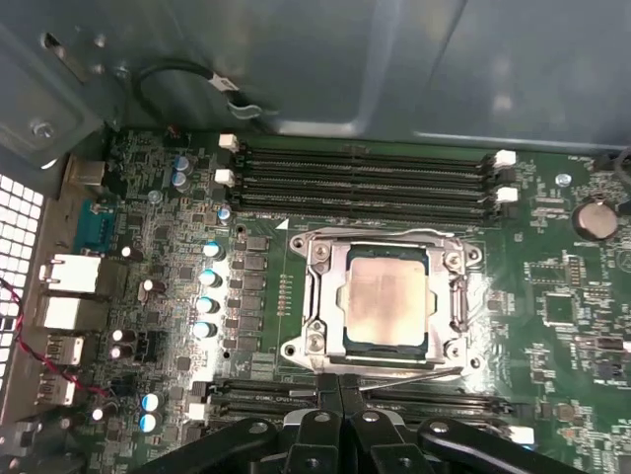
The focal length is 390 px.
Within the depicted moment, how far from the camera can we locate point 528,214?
21.5 cm

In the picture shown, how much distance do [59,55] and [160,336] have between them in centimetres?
13.2

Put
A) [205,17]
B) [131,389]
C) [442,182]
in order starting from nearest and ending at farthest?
[205,17] → [131,389] → [442,182]

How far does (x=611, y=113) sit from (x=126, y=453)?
0.941ft

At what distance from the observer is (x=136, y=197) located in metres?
0.218

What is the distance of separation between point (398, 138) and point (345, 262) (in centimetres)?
7.9

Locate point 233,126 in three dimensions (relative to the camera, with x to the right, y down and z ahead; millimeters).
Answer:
(-45, -65, 222)

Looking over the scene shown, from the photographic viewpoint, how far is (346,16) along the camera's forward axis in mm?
143

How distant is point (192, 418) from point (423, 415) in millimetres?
107

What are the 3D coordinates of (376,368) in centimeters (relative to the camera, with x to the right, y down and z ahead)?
(3.1, 6.4, 19.5)

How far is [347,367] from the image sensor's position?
0.196 metres

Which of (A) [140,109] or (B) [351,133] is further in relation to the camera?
(B) [351,133]

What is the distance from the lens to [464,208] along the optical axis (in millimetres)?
214

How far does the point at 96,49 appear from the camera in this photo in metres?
0.160

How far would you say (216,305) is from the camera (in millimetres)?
201

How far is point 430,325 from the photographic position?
0.195 meters

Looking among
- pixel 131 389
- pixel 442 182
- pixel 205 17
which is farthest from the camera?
pixel 442 182

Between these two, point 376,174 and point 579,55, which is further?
point 376,174

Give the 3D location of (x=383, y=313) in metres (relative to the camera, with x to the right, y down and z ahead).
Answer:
(0.035, 0.036, 0.195)

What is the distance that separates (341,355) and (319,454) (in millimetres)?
104

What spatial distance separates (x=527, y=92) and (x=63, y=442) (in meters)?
0.272

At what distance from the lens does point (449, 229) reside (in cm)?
21.3

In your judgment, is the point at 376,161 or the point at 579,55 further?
the point at 376,161
